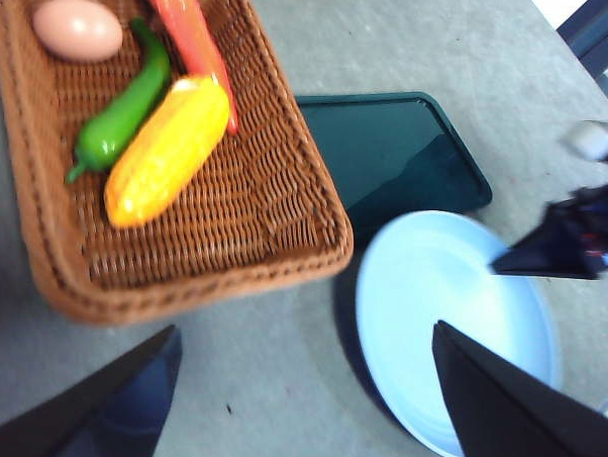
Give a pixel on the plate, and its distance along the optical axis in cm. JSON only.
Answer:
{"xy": [442, 305], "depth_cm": 41.6}

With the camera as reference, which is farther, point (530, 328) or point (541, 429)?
point (530, 328)

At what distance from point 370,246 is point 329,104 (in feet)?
0.585

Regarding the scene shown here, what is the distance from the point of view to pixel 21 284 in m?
0.279

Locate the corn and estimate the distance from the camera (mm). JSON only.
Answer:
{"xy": [168, 149], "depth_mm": 304}

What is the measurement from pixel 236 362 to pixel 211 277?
0.263 ft

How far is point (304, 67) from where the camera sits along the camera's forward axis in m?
0.504

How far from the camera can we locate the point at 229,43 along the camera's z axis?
0.413 meters

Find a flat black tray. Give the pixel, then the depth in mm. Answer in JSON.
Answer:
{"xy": [392, 154], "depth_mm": 496}

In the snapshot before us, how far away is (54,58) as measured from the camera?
35.2cm

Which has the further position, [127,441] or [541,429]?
[127,441]

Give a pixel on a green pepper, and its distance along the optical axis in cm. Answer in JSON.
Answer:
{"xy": [124, 114], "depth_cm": 31.9}

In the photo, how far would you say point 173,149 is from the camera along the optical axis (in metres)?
0.306

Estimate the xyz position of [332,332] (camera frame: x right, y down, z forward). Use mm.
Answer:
(22, 81, 357)

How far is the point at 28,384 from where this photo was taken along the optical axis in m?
0.256

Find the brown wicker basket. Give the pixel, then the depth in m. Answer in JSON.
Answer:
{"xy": [292, 236], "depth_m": 0.349}

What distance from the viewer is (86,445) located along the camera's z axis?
0.080 meters

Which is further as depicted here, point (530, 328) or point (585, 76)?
point (585, 76)

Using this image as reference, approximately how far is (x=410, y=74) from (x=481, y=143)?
12.8 cm

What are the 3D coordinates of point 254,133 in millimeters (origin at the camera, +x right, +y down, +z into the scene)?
(-42, -79, 383)

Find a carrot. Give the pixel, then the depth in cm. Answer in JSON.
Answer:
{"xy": [195, 42], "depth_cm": 37.2}

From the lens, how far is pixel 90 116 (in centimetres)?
34.2

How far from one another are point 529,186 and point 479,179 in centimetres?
10.4
